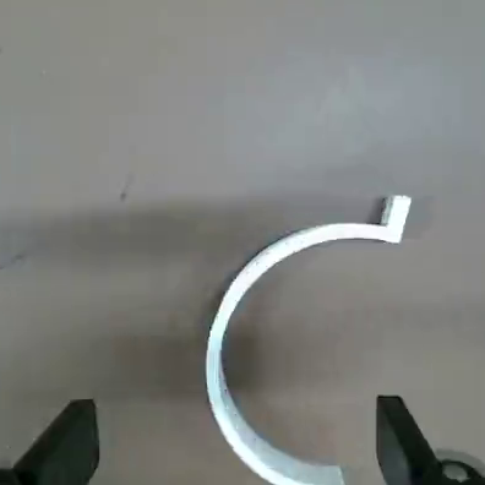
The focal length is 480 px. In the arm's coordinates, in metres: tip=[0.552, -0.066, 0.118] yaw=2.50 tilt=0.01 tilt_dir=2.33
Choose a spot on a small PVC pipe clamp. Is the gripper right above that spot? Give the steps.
Small PVC pipe clamp: at (316, 483)
Going straight down, the gripper lands at: (250, 307)
Gap right in the picture ≈ 0.037 m
Gap up in the picture ≈ -0.105 m
Picture right, in the arm's axes = (cos(yaw), sin(yaw)) = (cos(2.50), sin(2.50)) = (-0.801, 0.598)
Picture up, in the arm's axes = (-sin(yaw), cos(yaw)) = (-0.598, -0.801)
Move = gap right × picture right + gap up × picture up = 0.037 × (-0.801, 0.598) + (-0.105) × (-0.598, -0.801) = (0.033, 0.106) m
Target = tip + move = (0.552, -0.066) + (0.033, 0.106) = (0.585, 0.040) m
Length of the move = √(0.033² + 0.106²) = 0.111 m
Lined up (within 0.02 m)? 0.111 ≥ 0.02, so no
